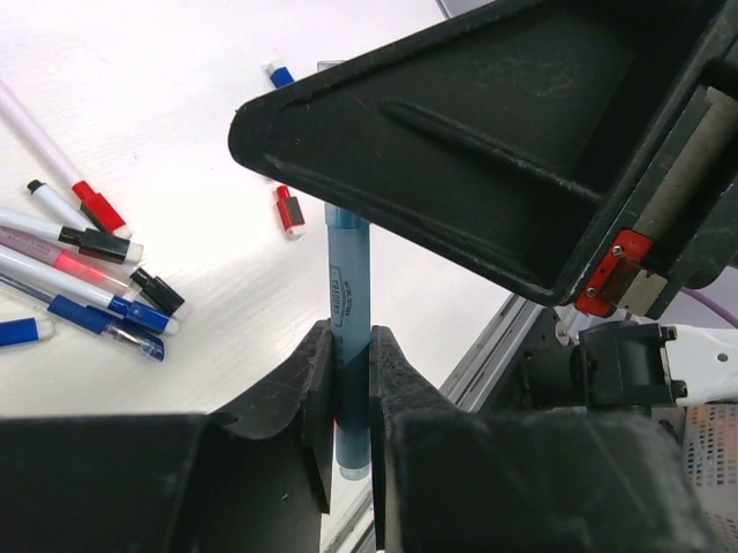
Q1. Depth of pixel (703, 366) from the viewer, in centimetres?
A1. Somewhere near 34.9 cm.

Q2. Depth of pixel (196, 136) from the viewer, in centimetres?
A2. Somewhere near 31.9 cm.

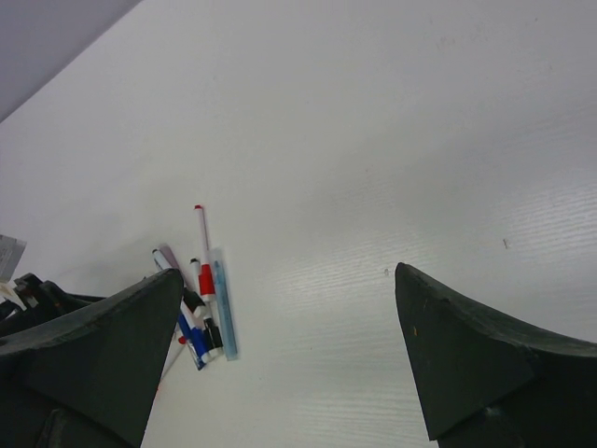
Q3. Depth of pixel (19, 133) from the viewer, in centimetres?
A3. Somewhere near 73.7 cm.

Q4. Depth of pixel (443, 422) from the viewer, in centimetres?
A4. Somewhere near 10.0 cm.

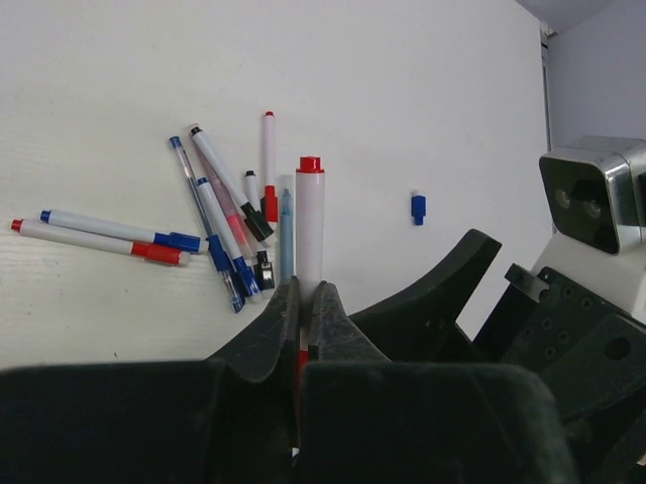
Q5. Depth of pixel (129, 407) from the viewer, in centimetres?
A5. Somewhere near 3.2 cm.

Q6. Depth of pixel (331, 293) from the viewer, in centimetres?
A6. Somewhere near 12.8 cm.

